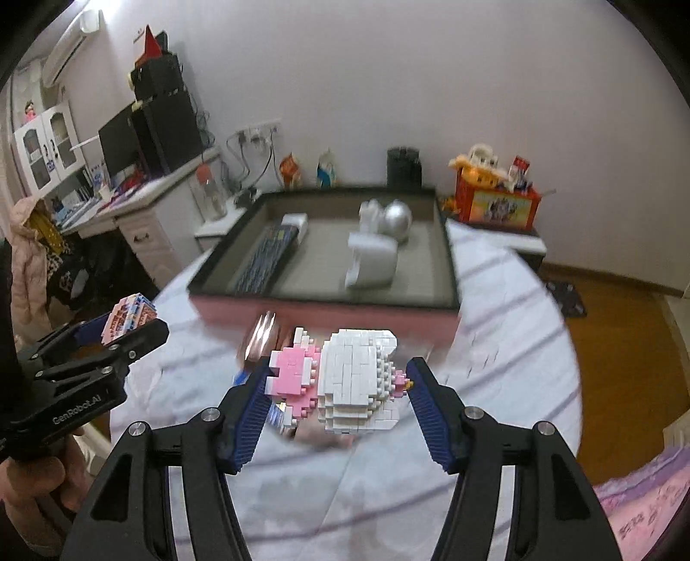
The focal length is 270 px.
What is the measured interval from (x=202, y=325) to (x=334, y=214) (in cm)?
25.8

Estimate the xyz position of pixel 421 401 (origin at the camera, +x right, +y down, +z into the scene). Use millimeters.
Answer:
(30, 39, 90)

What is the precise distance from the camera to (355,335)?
0.363 ft

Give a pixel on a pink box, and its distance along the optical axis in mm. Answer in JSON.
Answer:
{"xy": [328, 315], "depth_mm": 236}

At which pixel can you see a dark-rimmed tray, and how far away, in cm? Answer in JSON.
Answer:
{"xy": [449, 242], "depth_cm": 25.9}

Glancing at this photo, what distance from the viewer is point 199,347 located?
0.270m

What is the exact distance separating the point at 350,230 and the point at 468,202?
2.322 ft

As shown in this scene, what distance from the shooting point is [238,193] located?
4.068ft

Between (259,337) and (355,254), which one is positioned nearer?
(259,337)

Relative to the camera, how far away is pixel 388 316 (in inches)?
8.75

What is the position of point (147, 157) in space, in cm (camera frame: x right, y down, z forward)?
(-84.0, -60.4, 81.7)

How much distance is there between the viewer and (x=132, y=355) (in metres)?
0.122

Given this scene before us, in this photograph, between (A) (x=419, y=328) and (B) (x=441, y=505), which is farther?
(A) (x=419, y=328)

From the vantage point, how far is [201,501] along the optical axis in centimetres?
3.9

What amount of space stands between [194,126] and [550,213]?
1790 millimetres

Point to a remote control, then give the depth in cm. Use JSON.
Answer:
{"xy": [268, 255], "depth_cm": 32.2}

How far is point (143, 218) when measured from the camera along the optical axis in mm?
817

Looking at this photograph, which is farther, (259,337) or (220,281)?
(220,281)

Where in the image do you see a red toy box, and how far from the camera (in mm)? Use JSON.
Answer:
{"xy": [496, 203], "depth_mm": 825}

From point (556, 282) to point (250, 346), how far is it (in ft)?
5.251

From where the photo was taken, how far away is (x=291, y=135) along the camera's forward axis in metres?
1.029
